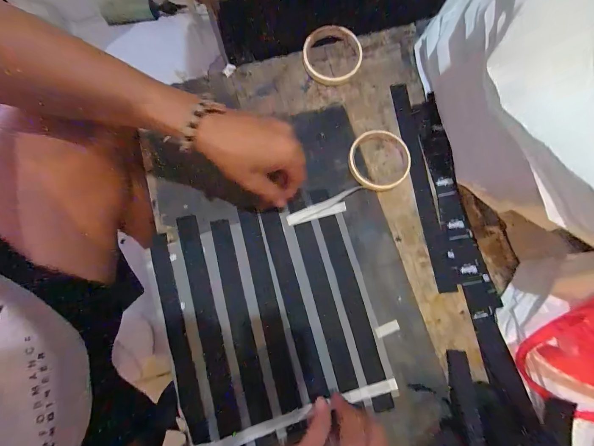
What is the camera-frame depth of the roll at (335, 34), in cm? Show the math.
Edge pixels: (332, 25), (332, 86)
Physical size across the line of sight ≈ 9.2 cm
Size in pixels = 86 - 25 = 61 px
Focal length ≈ 260 px
Depth = focal length * physical size / size in pixels = 260 * 9.2 / 61 = 39.2 cm
